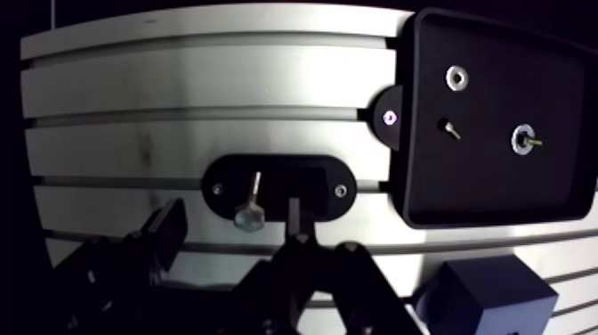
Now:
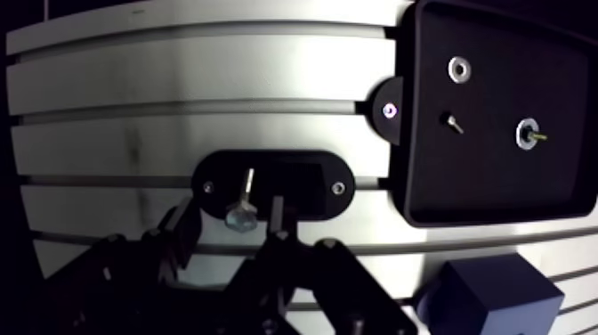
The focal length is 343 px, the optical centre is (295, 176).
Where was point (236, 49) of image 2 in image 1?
[244, 58]
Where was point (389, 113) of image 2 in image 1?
[389, 120]
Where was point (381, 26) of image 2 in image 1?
[382, 36]
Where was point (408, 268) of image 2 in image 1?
[408, 268]
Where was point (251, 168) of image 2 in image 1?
[258, 172]
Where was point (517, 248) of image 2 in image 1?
[514, 249]
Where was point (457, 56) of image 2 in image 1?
[455, 65]
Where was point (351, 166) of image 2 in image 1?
[352, 170]
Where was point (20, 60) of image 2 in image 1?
[33, 65]
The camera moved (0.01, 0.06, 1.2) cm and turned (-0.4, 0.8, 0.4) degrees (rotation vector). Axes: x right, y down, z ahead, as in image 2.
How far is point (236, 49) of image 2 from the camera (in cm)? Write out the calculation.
Match in image 1: (244, 58)
Lens distortion: too large to triangulate
Depth by eye ≈ 19.8 cm
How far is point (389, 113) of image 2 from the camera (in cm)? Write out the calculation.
Match in image 1: (389, 120)
Lens distortion: small
With the camera's turn undone = (389, 120) rotated by (0.4, -0.8, -0.4) degrees = (384, 117)
Disparity in x = 384 - 389 = -5 px, too small to triangulate
Depth by eye ≈ 20.2 cm
